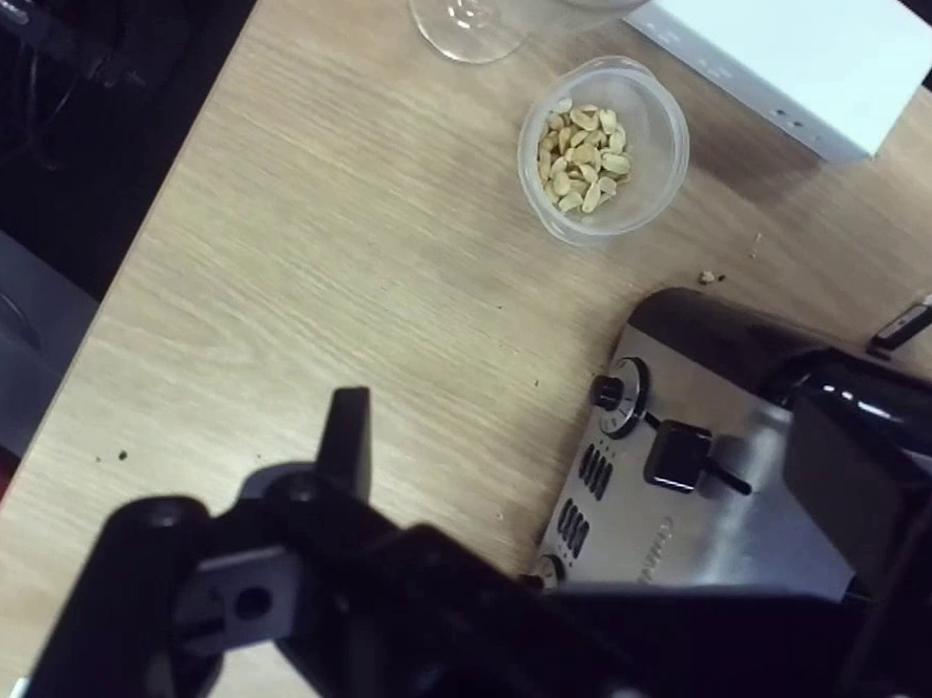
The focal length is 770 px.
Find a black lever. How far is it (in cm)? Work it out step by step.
Position in the image: (678, 457)
Edge pixels: (694, 490), (711, 433)
Size in pixels = √((711 - 694)² + (490 - 433)²) = 59 px
True size ≈ 3.0 cm
Distance from the camera = focal length · true size / size in pixels = 770 · 3.0 / 59 = 39.2 cm
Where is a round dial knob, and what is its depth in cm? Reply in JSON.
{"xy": [613, 394], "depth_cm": 46.7}
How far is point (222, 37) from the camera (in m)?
1.102
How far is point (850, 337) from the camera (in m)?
0.556
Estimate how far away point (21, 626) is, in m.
0.499
